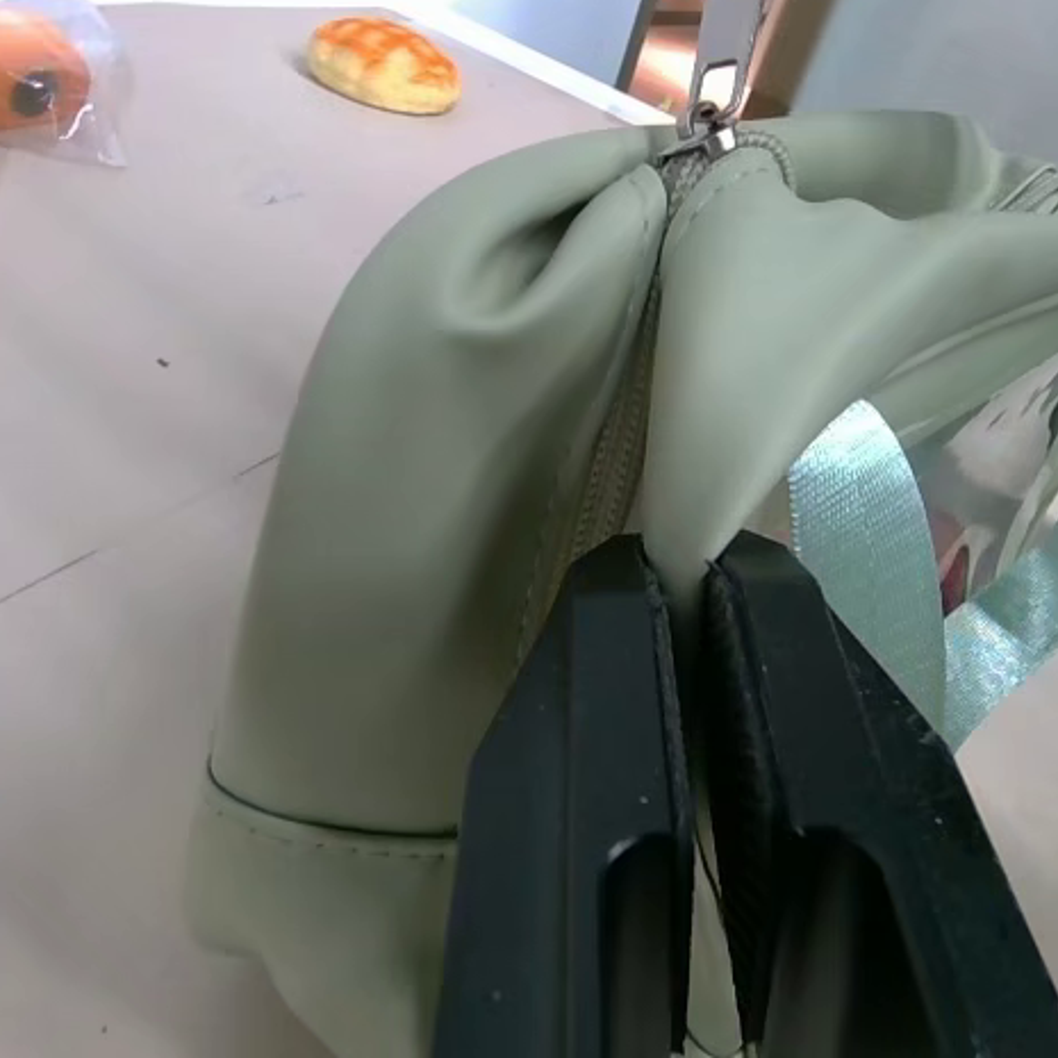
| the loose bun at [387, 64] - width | 10 cm |
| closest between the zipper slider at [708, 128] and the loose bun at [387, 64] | the zipper slider |
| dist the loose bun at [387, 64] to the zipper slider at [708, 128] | 52 cm |
